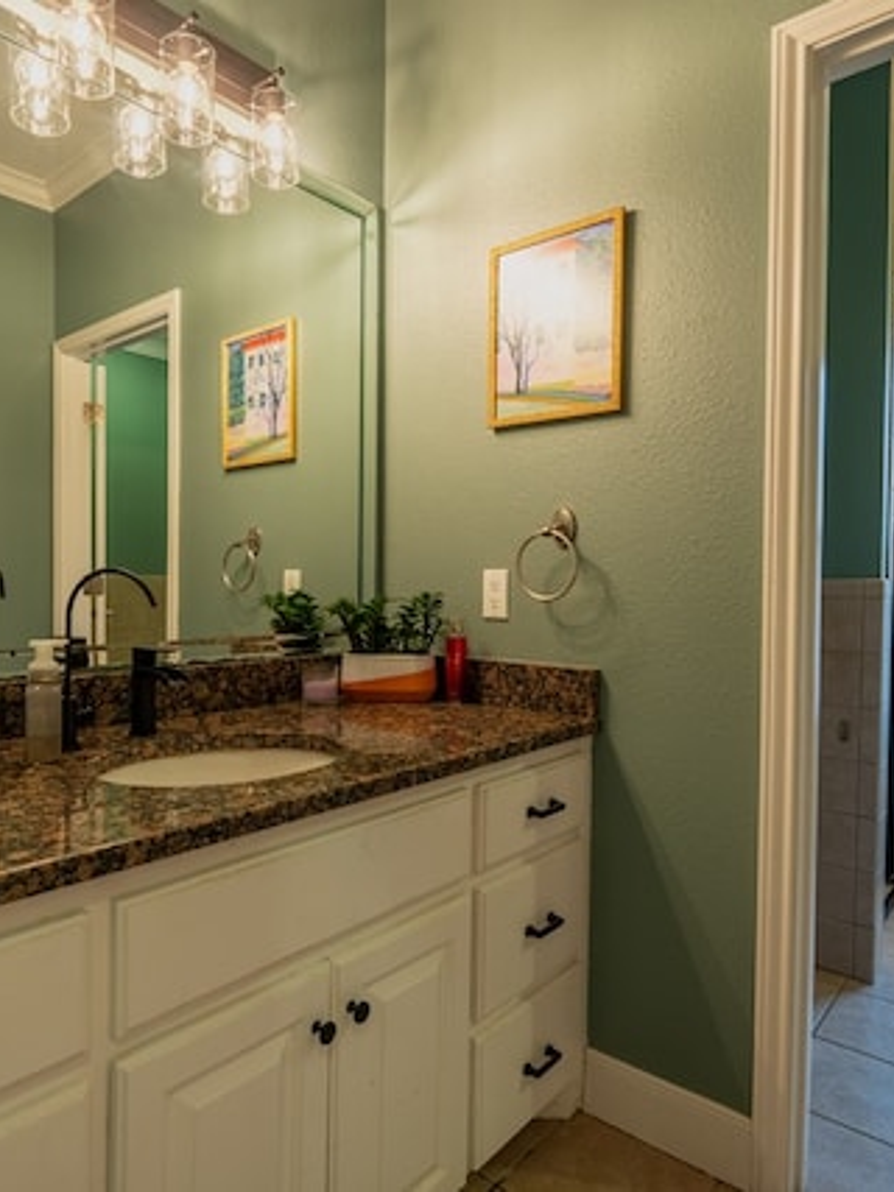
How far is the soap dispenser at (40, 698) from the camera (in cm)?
118.5
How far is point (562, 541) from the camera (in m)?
1.686
